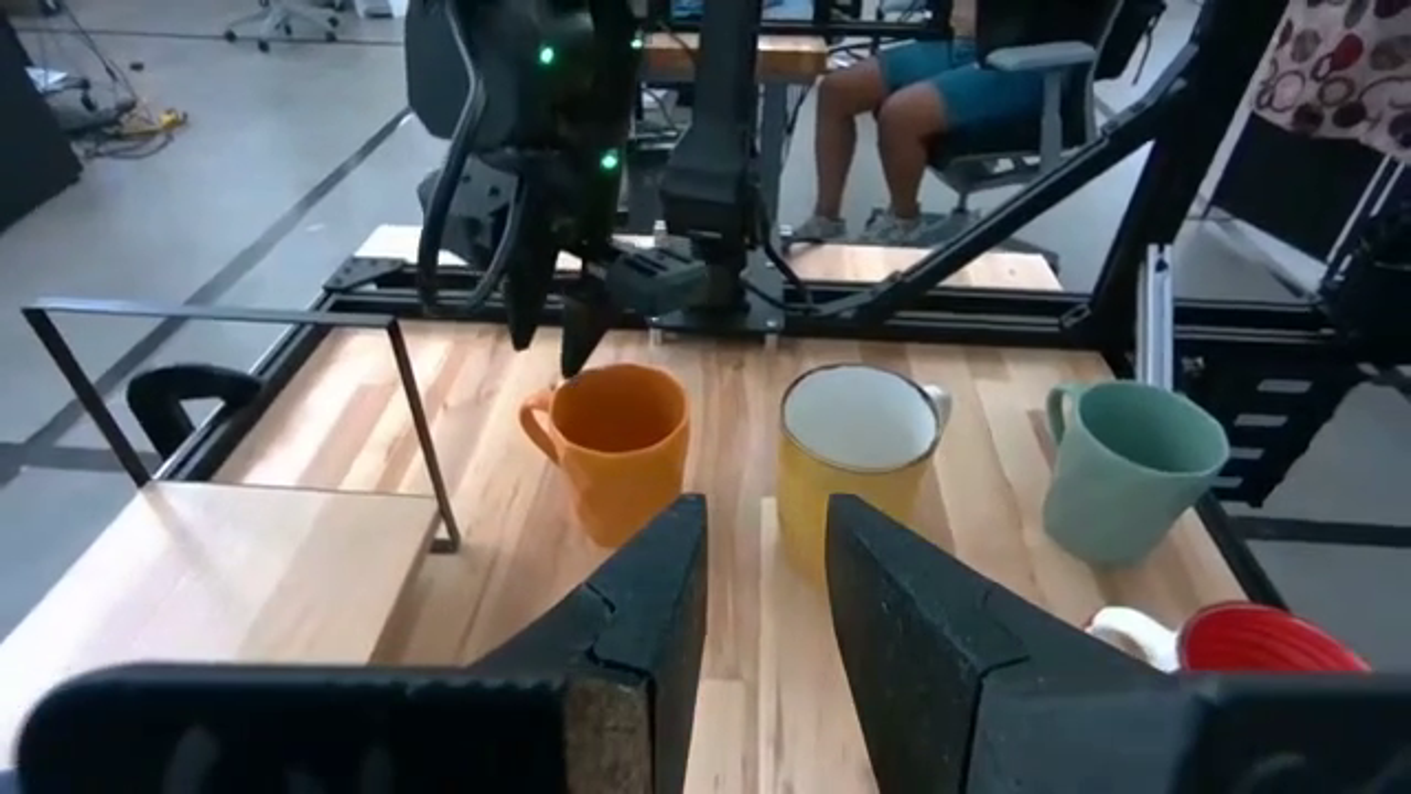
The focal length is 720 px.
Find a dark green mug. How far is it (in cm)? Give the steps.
Position in the image: (1114, 497)
Edge pixels: (1133, 560), (1140, 384)
Apparent size = √((1140 − 1133)² + (560 − 384)²) = 176 px
True size ≈ 11.6 cm
Depth = focal length × true size / apparent size = 720 × 11.6 / 176 = 47.5 cm
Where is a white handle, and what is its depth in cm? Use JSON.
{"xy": [1154, 640], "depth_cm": 33.4}
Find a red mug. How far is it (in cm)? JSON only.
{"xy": [1242, 638], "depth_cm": 34.1}
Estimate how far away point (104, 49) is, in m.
4.287
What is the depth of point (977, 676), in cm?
6.0
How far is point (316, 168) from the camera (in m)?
3.229
